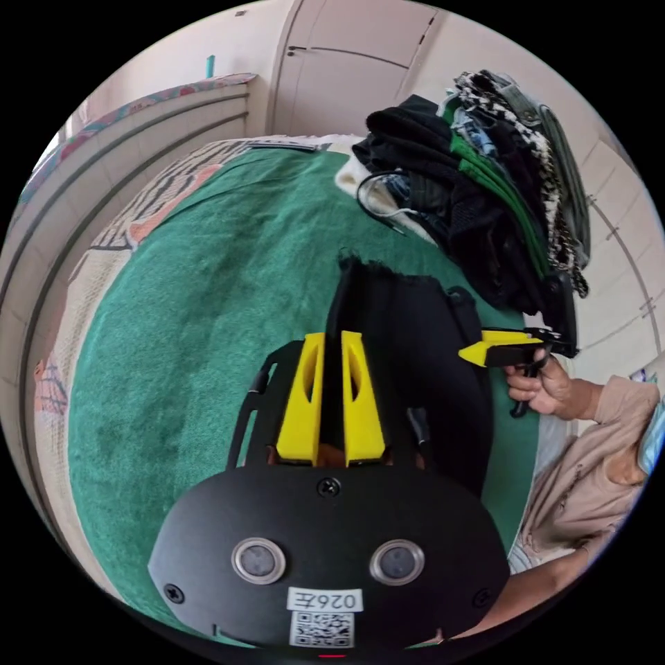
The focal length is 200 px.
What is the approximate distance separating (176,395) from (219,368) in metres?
0.07

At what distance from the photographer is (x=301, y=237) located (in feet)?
1.01

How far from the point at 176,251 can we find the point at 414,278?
39.5 centimetres

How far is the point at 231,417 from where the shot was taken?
19.3 centimetres

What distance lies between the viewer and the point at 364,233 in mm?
344

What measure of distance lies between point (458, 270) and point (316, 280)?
0.34 m

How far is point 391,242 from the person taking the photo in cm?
35.5

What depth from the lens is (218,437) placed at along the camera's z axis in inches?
7.14

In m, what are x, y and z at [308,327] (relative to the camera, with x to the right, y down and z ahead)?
(-0.032, -0.013, 0.248)

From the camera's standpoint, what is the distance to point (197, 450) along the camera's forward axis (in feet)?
0.56

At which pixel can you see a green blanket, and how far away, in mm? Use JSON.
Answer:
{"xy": [194, 298], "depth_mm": 225}

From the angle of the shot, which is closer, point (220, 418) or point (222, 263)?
point (220, 418)

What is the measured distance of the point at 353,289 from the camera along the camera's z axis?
26.6 centimetres

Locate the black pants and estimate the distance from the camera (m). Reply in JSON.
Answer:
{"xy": [415, 332], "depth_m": 0.266}

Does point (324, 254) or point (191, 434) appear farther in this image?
point (324, 254)

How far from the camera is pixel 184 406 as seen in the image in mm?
183

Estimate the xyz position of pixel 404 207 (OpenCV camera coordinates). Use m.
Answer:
(0.154, -0.284, 0.354)

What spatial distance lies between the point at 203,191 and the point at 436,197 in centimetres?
48.0

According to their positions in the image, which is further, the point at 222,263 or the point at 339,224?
the point at 339,224

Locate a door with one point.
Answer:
[346,76]
